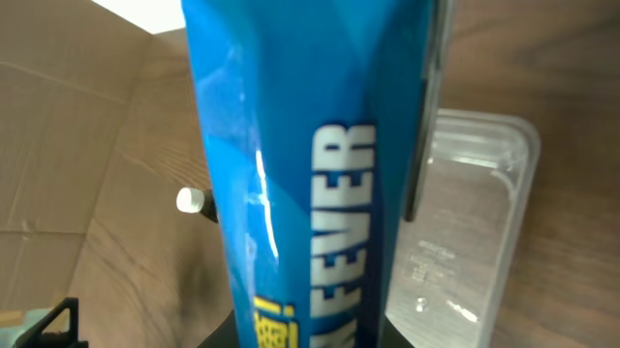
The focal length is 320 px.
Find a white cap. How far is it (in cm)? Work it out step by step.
Location: (190, 197)
Endpoints: (176, 198), (203, 202)
Apparent span = √((203 - 176)² + (202 - 198)²) = 27 px
Real span ≈ 3.4 cm
Depth = focal length · real span / apparent span = 320 · 3.4 / 27 = 40.3 cm
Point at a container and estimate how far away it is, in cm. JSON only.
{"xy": [457, 242], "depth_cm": 29.2}
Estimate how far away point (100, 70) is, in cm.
82.4
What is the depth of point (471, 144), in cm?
30.3
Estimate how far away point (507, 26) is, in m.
0.304
